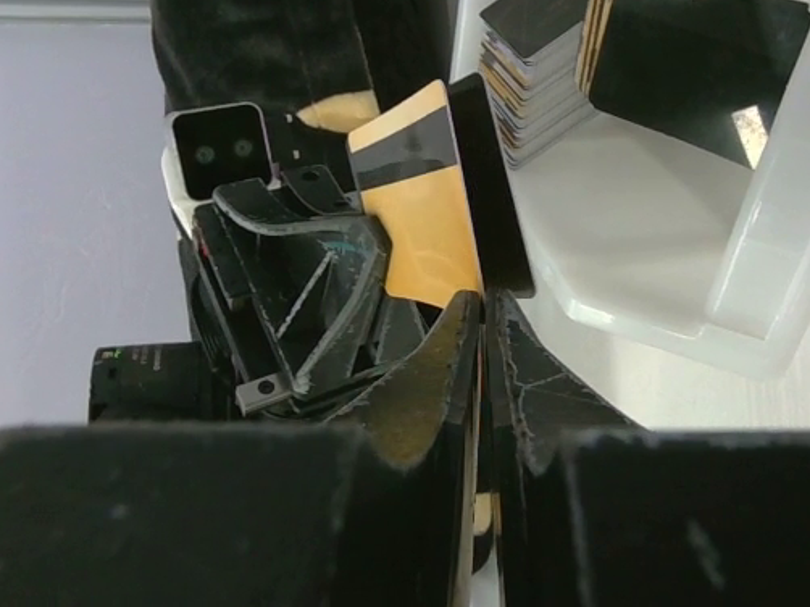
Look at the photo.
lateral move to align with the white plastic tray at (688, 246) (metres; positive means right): +0.07
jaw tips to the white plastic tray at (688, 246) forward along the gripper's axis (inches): 3
